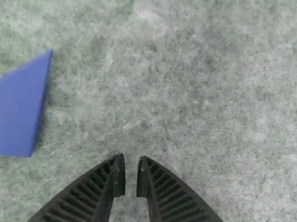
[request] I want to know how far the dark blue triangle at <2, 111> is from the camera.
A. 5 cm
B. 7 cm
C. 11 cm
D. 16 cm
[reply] C
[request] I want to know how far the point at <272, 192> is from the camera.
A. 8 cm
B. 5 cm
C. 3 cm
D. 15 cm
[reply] D
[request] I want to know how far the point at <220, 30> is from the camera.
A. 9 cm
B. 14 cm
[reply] B
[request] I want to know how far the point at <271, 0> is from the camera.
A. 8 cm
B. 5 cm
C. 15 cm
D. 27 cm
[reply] C
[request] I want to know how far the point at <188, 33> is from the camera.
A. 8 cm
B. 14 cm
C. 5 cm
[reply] B
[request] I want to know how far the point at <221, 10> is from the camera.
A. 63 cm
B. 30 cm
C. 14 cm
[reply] C
